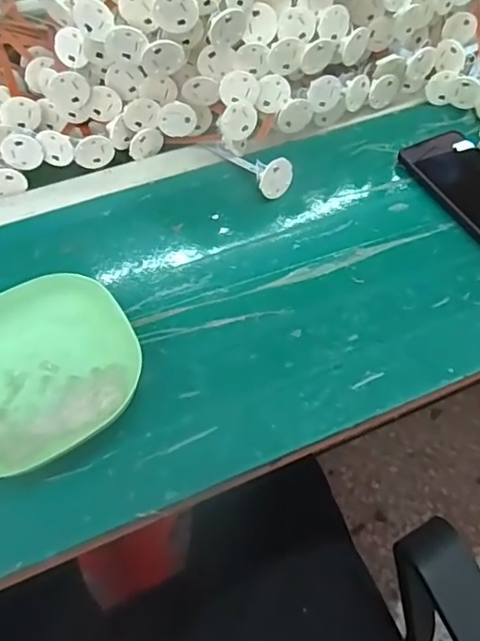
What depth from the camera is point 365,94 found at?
574 millimetres

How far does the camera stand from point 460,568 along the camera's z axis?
0.500 m

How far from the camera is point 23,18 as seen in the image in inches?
29.95

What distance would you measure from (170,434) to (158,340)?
74mm

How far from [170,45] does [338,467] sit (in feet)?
2.900

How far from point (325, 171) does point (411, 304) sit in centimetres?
17.2

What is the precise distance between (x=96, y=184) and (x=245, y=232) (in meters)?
0.168

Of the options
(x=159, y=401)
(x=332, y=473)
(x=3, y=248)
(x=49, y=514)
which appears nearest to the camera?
(x=49, y=514)

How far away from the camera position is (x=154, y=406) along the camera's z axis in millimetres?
420

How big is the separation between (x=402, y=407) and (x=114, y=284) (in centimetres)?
25.0

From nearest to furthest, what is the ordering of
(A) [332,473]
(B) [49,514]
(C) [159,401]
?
1. (B) [49,514]
2. (C) [159,401]
3. (A) [332,473]

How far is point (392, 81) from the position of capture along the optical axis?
573 millimetres

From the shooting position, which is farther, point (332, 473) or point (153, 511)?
point (332, 473)

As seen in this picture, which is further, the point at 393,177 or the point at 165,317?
the point at 393,177

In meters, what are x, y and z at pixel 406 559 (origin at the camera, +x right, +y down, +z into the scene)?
(0.150, 0.210, 0.527)

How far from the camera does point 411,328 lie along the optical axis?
0.446 meters

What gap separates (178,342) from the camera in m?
0.445

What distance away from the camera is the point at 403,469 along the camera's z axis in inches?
45.04

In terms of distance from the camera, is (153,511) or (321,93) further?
(321,93)

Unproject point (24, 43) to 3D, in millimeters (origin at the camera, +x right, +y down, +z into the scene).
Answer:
(-267, -341, 647)

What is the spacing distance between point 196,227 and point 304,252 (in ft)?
0.344

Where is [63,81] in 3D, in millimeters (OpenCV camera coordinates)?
(-171, -230, 509)

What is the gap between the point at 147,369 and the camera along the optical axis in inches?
17.05
